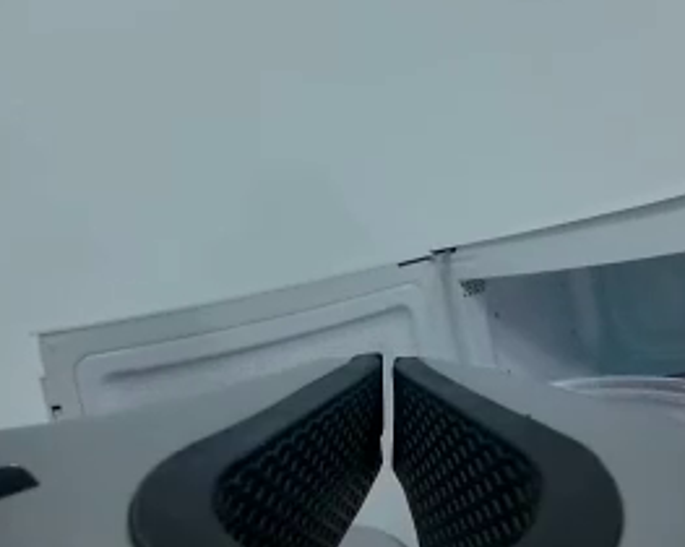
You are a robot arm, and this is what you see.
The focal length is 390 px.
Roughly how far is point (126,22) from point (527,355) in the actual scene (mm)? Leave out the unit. 1092
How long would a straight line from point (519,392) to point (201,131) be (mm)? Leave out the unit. 878
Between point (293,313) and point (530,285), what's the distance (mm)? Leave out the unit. 275
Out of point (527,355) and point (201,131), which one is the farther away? point (201,131)
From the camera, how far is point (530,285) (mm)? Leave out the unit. 432
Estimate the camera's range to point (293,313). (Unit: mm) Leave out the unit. 327
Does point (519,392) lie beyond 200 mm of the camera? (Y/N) N
